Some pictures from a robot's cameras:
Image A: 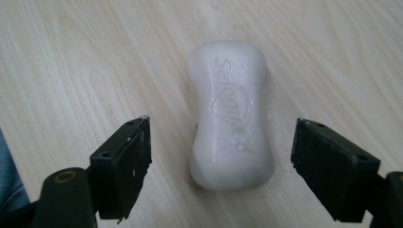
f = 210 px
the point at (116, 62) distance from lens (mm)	153
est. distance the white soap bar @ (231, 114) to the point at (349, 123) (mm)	96
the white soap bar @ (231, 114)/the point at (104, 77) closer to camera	white soap bar @ (231, 114)
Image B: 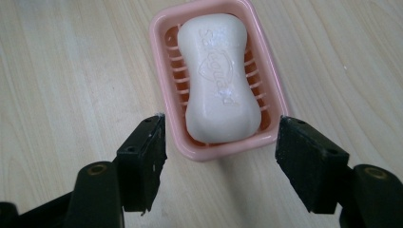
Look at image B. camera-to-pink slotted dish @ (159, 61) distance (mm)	154
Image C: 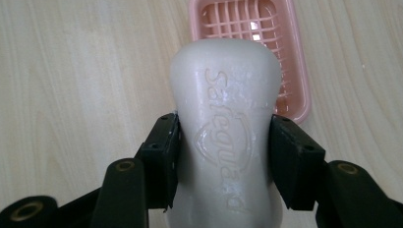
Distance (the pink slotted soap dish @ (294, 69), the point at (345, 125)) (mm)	79
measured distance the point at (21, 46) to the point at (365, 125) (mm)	327
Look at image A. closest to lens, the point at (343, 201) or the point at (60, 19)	point at (343, 201)
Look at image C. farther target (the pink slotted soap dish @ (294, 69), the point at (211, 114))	pink slotted soap dish @ (294, 69)
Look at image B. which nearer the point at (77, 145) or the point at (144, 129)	point at (144, 129)
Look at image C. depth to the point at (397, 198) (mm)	191
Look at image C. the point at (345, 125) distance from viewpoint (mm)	195
